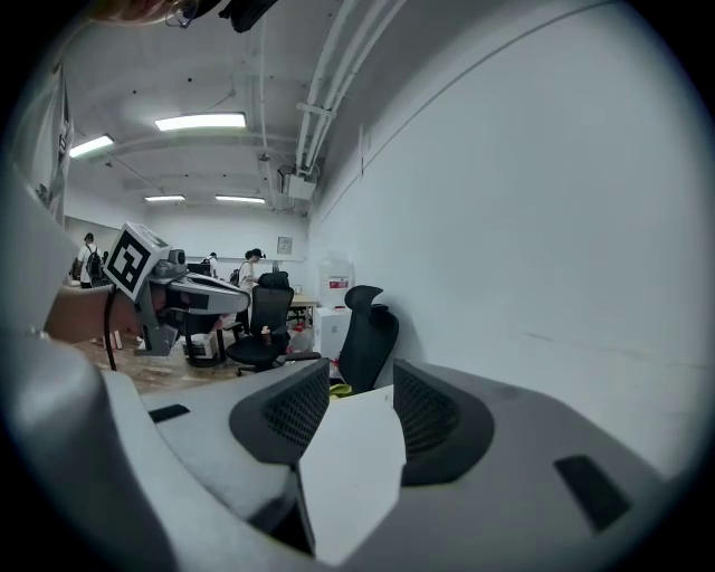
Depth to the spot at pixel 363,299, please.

Approximately 84.6 centimeters.

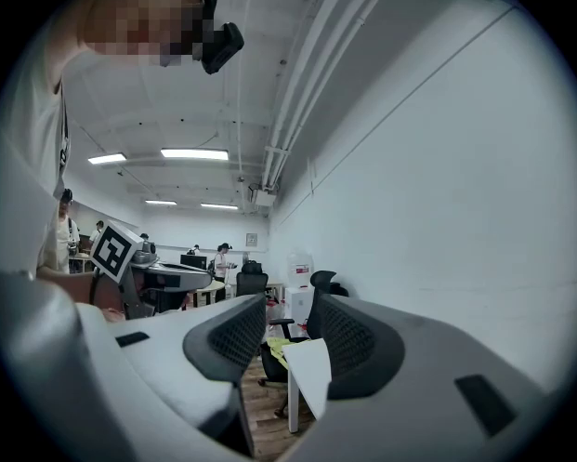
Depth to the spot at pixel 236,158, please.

Approximately 330.7 centimeters.

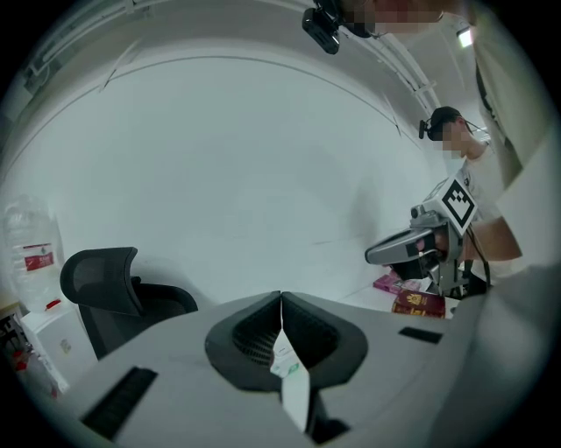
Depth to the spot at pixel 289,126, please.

Approximately 52.8 centimeters.

